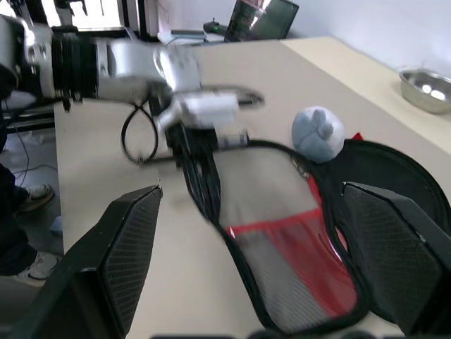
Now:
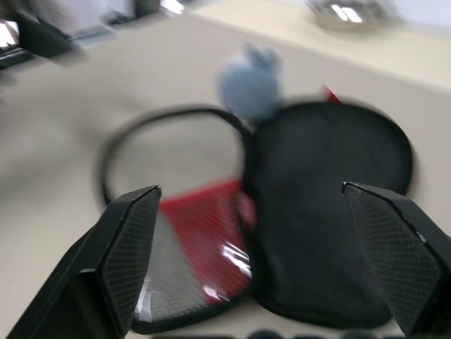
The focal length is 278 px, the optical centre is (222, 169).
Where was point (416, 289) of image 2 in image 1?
on the gripper
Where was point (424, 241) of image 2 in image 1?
on the gripper
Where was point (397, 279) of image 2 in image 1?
on the gripper
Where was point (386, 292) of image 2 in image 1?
on the gripper
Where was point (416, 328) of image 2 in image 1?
on the gripper
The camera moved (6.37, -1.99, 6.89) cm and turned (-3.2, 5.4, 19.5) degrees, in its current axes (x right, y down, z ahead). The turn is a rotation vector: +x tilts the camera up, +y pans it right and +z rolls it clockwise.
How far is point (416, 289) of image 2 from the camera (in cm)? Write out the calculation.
Same point in image 1: it moves with the camera, so can't triangulate
Depth by eye ≈ 6.5 cm
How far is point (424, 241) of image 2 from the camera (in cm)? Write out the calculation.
Same point in image 1: it moves with the camera, so can't triangulate
Depth by eye ≈ 6.3 cm
